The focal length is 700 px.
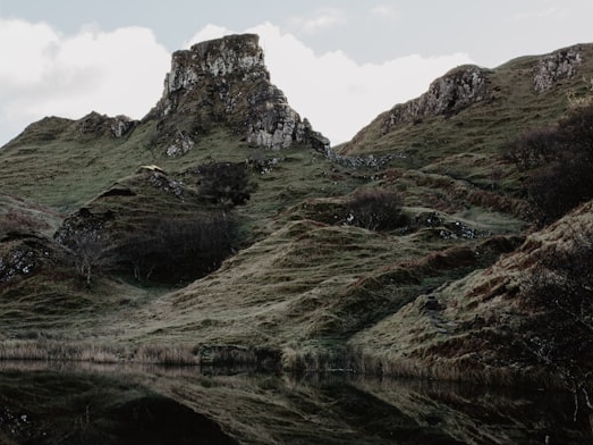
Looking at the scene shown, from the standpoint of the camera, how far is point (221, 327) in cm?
5780

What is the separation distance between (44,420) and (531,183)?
231 ft

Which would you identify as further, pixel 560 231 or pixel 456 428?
pixel 560 231

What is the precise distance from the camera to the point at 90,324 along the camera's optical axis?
66955 millimetres

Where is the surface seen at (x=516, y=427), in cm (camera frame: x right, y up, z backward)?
(746, -706, -2503)

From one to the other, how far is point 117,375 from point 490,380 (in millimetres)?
22059

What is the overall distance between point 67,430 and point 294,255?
50972mm

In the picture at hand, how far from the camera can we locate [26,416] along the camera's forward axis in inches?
999

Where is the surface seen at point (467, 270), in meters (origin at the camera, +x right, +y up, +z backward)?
(13.51, -4.00, -59.05)

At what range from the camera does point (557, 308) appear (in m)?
24.4

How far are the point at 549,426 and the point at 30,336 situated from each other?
49.5 meters

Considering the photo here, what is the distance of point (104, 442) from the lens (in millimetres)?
20811

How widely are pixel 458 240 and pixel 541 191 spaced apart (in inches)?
347

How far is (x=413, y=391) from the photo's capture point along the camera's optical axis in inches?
1413

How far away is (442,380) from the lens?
39.7 metres

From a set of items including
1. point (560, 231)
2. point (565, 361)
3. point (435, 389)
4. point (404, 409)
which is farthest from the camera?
point (560, 231)

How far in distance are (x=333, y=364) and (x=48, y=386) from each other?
19.7 m

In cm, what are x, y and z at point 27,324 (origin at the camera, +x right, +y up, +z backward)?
(-2695, -1014, -6730)

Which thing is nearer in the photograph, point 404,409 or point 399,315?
point 404,409

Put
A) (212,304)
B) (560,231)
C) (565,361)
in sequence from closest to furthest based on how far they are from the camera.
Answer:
(565,361)
(560,231)
(212,304)

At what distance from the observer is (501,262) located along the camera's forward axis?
165ft

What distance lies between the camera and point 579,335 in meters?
24.2
